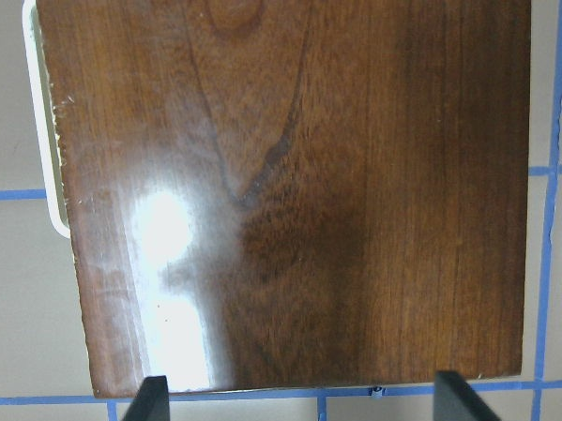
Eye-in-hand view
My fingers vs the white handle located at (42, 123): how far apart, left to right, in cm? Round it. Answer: left: 16 centimeters
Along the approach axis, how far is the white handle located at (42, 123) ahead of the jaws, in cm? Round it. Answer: 15 centimeters
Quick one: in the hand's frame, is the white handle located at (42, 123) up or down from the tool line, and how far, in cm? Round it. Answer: up: 11 centimeters
